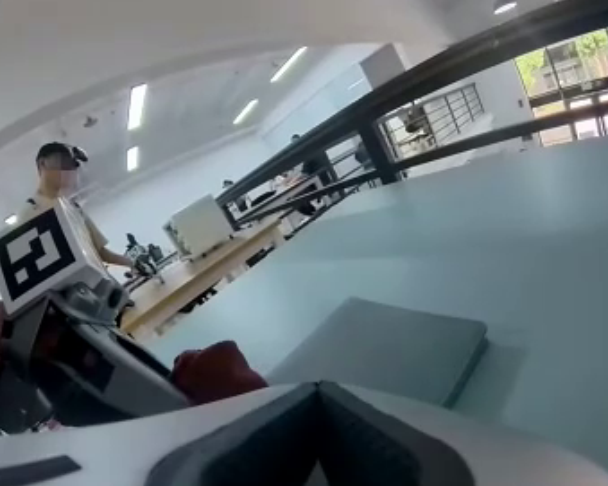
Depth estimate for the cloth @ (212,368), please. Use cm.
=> Roughly 17.4 centimeters from the viewpoint.
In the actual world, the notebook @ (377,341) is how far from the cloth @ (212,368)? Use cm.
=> About 12.9 centimeters.
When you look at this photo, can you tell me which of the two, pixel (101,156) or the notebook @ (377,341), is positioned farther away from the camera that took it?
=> Pixel (101,156), by depth.
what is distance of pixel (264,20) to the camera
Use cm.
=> I'd say 239.4 centimeters.
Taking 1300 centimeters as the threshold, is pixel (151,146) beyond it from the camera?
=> no
